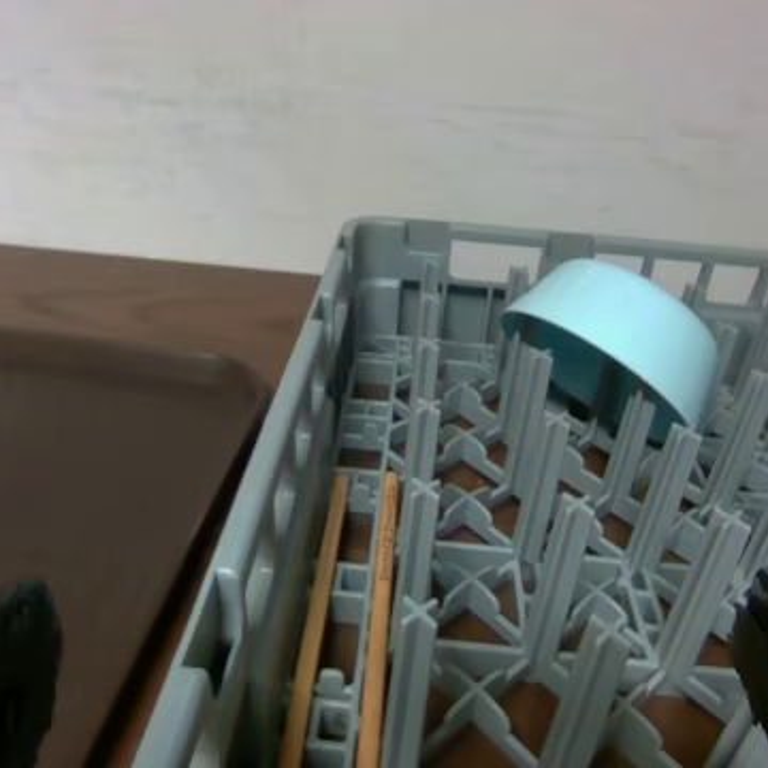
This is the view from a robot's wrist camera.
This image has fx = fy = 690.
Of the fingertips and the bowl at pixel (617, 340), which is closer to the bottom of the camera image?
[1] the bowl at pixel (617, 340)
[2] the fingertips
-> 2
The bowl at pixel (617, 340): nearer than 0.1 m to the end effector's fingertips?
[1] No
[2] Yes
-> 1
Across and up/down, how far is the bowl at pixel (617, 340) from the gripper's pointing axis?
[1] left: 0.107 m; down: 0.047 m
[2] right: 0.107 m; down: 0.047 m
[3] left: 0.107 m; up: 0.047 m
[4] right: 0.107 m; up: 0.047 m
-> 2
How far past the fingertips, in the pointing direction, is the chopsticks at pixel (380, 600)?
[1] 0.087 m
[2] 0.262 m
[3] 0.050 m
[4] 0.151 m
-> 4
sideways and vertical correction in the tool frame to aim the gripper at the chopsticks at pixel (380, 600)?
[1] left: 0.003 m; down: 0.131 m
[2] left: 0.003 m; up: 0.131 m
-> 1
